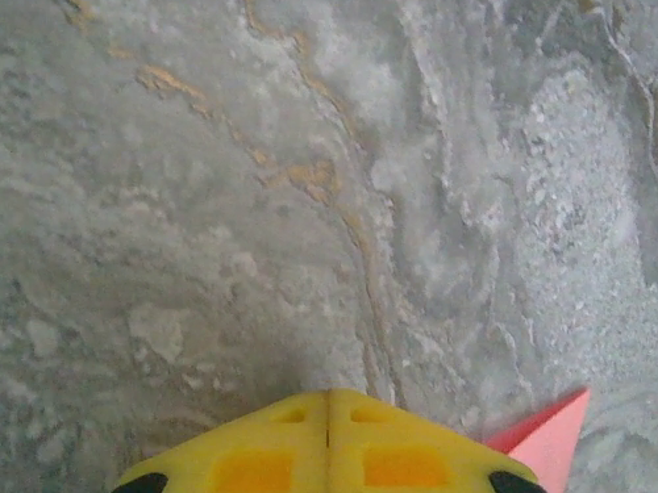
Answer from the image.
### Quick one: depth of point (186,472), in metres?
0.06 metres.

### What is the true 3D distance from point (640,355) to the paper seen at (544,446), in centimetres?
6 centimetres.

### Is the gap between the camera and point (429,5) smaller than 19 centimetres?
Yes.

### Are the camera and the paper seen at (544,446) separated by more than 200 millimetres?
No.

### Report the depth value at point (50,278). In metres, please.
0.07 metres.

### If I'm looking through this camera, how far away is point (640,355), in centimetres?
19 centimetres.

